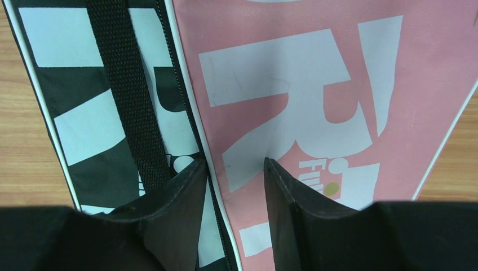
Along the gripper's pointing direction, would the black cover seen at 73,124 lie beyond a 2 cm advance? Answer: nope
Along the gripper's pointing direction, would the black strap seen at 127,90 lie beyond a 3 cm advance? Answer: nope
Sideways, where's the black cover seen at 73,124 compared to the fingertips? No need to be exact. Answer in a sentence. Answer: The lateral move that lines the hand up with the black cover seen at 73,124 is 0.09 m to the left.
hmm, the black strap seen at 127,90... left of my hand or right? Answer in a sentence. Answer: To bring the tool in line with the black strap seen at 127,90, nudge it left.
